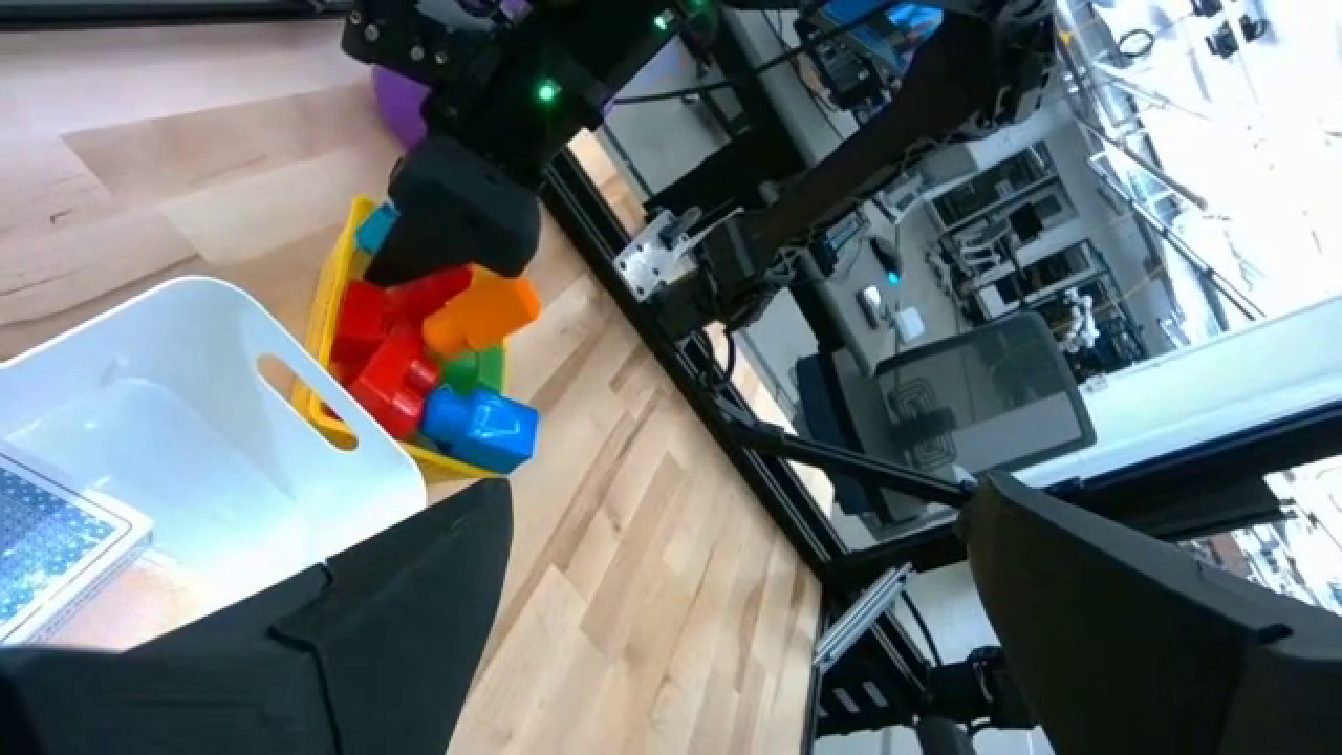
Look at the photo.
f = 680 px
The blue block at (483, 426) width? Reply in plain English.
To grasp the blue block at (483, 426), the gripper must open about 3.9 cm.
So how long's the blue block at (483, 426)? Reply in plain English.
The actual length of the blue block at (483, 426) is close to 5.9 cm.
